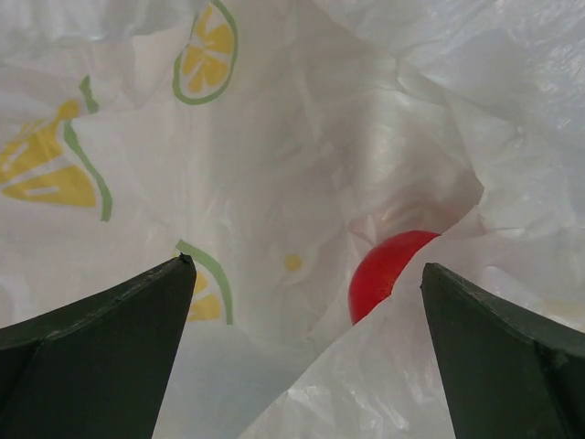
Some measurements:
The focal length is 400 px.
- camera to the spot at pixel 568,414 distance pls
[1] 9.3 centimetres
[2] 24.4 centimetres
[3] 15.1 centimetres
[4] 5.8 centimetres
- 4
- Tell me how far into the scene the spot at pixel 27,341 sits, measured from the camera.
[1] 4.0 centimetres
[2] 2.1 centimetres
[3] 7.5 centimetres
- 3
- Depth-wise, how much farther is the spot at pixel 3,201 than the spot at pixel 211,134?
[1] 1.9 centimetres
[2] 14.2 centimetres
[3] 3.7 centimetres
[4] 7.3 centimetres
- 4
